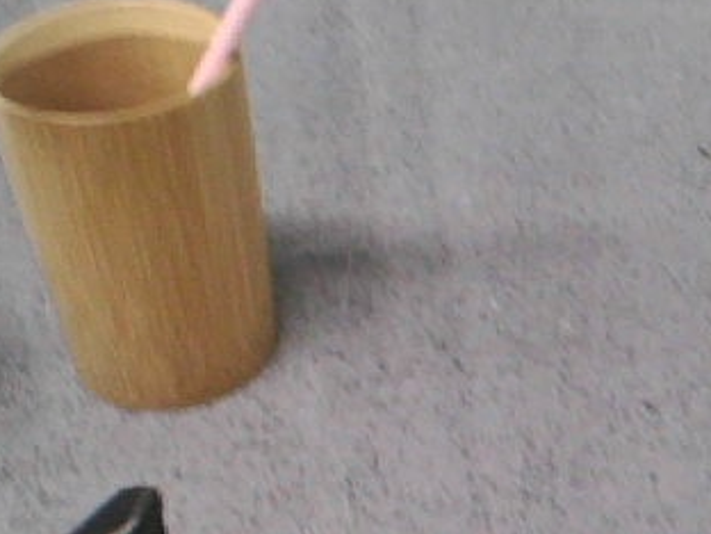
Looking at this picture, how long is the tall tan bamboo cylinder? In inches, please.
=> 5.8 inches
